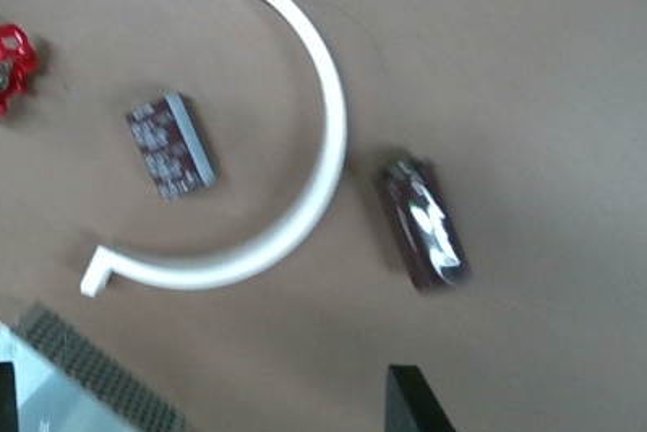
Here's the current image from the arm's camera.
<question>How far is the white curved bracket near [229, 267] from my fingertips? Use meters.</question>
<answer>Approx. 0.154 meters.</answer>
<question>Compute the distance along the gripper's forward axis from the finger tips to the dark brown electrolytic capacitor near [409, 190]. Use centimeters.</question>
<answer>Approx. 14.1 centimeters.</answer>
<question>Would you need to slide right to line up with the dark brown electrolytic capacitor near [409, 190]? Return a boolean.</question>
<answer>True</answer>
